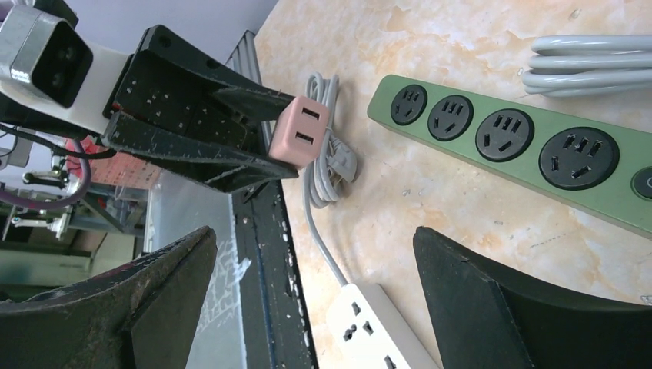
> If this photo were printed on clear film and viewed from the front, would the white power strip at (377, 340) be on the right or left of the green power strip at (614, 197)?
left
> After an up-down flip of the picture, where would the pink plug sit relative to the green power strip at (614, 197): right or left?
left
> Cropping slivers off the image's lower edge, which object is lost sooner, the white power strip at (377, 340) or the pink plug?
the white power strip
